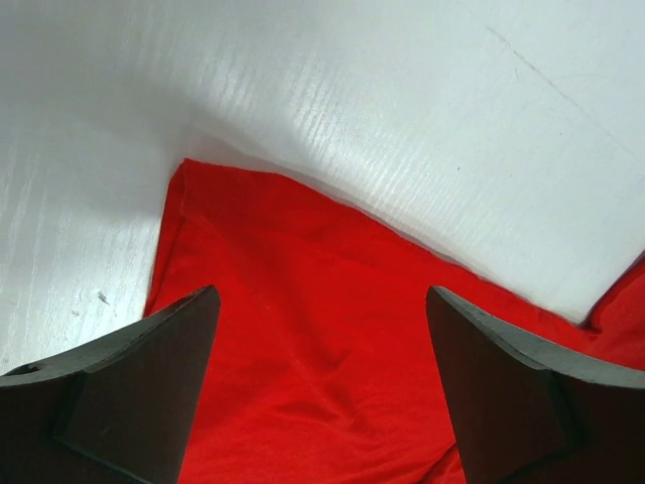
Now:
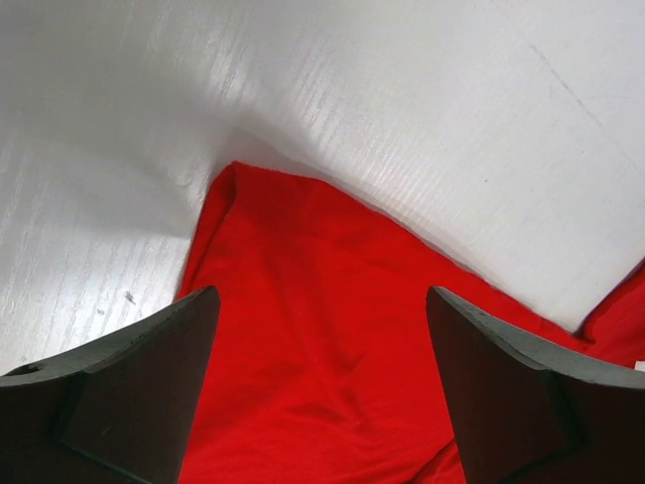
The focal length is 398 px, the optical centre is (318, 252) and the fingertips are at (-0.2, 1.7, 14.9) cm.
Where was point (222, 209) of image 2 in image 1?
[182, 207]
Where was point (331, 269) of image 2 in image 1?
[302, 264]
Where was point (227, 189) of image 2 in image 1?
[184, 186]
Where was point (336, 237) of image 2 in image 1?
[302, 231]
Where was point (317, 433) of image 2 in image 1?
[311, 431]
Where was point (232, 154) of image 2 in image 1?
[184, 151]
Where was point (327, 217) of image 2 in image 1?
[291, 211]
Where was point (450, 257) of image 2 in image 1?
[430, 248]
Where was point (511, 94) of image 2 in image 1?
[474, 78]
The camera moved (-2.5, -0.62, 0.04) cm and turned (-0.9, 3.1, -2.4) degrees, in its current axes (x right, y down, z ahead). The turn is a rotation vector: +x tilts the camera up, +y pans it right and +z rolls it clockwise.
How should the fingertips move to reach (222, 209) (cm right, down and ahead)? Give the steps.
Same point in image 1: (182, 207)
Lens distortion: small
Corrected for the turn = (182, 207) rotated by (0.9, -3.1, 2.4) degrees = (159, 193)
Shift in x = 159 − 222 = -63 px
Pixels from centre = 159 − 318 = -159 px
Depth = (focal length × move right − pixels from centre × move ahead) / shift = (398 × (-2.5) − (-159) × 0.04) / (-63) = (-995 − (-6.36)) / (-63) = -988.64 / (-63) = 15.7 cm
Right of the camera = (x − centre x) × depth / focal length = (222 − 318) × 15.7 / 398 = -3.8 cm
Down from the camera = (y − centre y) × depth / focal length = (209 − 252) × 15.7 / 398 = -1.7 cm
From the fingertips = (right, down, depth) − fingertips = (-3.8, -1.7, 15.7) − (-0.2, 1.7, 14.9) = (-3.6, -3.4, 0.8) cm
Between the fingers? no
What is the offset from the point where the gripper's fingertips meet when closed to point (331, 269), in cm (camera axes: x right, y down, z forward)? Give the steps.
Same point in image 1: (302, 264)
Lens distortion: small
Corrected for the turn = (302, 264) rotated by (0.9, -3.1, 2.4) degrees = (280, 257)
Shift in x = 280 − 331 = -51 px
Pixels from centre = 280 − 318 = -38 px
Depth = (focal length × move right − pixels from centre × move ahead) / shift = (398 × (-2.5) − (-38) × 0.04) / (-51) = (-995 − (-1.52)) / (-51) = -993.48 / (-51) = 19.5 cm
Right of the camera = (x − centre x) × depth / focal length = (331 − 318) × 19.5 / 398 = 0.6 cm
Down from the camera = (y − centre y) × depth / focal length = (269 − 252) × 19.5 / 398 = 0.8 cm
From the fingertips = (right, down, depth) − fingertips = (0.6, 0.8, 19.5) − (-0.2, 1.7, 14.9) = (0.8, -0.9, 4.6) cm
Between the fingers? no
